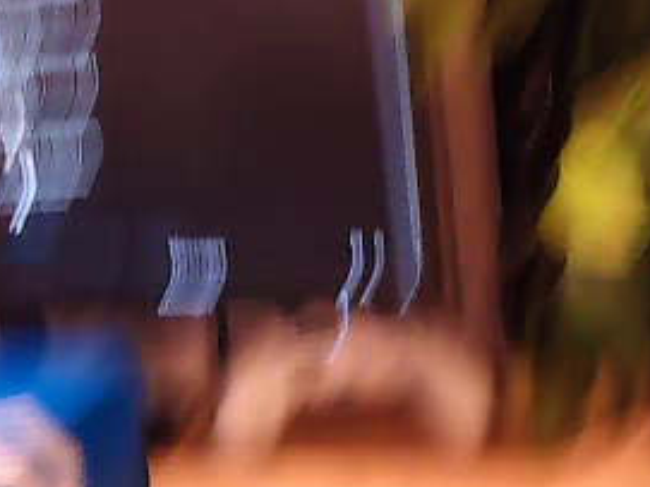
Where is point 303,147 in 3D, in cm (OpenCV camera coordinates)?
(-0.9, -4.1, 47.3)

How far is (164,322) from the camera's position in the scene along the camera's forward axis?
20.12 inches

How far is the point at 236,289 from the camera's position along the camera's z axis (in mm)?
496

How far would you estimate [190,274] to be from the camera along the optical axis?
0.501 meters

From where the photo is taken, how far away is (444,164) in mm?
464

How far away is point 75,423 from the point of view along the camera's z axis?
0.414 meters

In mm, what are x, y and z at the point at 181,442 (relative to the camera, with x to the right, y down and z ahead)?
(-83, 116, 638)

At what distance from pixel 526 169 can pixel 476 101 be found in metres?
0.052

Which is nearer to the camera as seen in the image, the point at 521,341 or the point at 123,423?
the point at 123,423

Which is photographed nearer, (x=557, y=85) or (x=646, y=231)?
(x=646, y=231)

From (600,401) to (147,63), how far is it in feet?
0.930

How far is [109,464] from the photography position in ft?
1.438

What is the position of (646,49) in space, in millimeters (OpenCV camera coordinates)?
(147, -89, 494)

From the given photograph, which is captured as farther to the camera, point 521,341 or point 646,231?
point 521,341

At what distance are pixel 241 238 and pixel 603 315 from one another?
162mm

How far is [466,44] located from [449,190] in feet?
0.225

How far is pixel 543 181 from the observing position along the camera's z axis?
542mm

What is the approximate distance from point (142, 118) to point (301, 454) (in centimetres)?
21.3

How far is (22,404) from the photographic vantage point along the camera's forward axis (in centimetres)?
41.9

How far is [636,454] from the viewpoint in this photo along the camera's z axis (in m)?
0.547

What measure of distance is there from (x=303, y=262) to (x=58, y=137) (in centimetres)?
12.4
